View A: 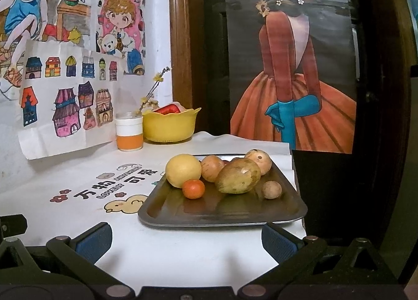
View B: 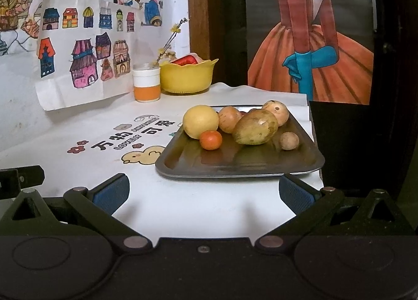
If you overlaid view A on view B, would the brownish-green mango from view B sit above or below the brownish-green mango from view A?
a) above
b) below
a) above
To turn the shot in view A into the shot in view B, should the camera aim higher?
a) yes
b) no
b) no
